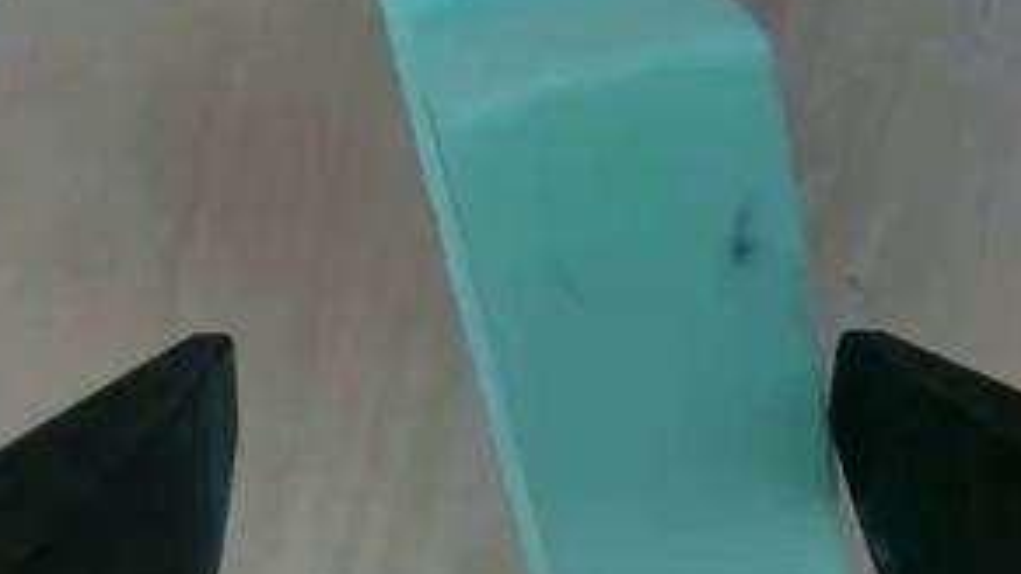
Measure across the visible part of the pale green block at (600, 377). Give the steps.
True size ≈ 2.8 cm
Edges: (489, 405), (808, 328)
Apparent size = √((808 − 489)² + (405 − 328)²) = 328 px
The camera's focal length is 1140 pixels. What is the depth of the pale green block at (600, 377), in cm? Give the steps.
Distance = focal length × true size / apparent size = 1140 × 2.8 / 328 = 9.7 cm
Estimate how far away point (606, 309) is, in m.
0.094
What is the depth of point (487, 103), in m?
0.090
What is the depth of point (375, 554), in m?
0.156
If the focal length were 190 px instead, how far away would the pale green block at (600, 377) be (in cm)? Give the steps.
Distance = focal length × true size / apparent size = 190 × 2.8 / 328 = 1.6 cm
